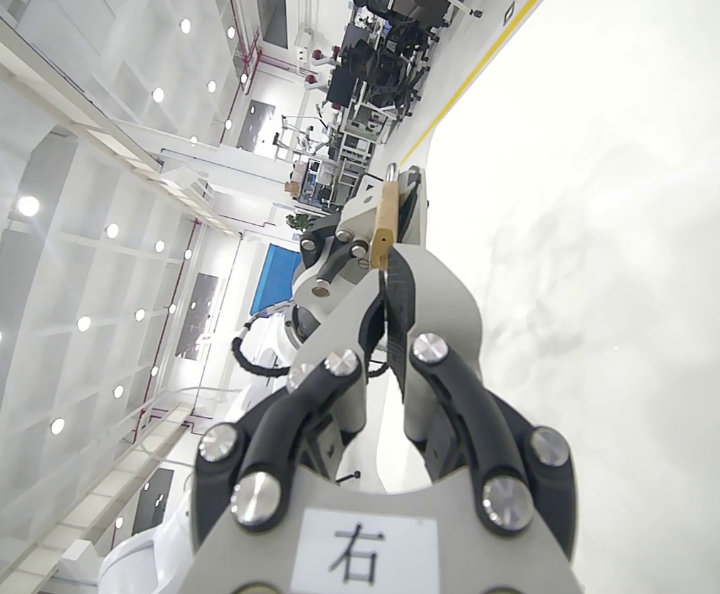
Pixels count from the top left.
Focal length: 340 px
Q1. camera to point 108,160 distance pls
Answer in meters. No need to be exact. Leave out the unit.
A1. 4.17

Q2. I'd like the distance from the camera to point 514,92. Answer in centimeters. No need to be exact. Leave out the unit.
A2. 34

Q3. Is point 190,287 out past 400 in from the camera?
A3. nope

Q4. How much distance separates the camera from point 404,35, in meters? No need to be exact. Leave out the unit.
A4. 3.68

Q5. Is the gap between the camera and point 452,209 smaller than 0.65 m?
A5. yep

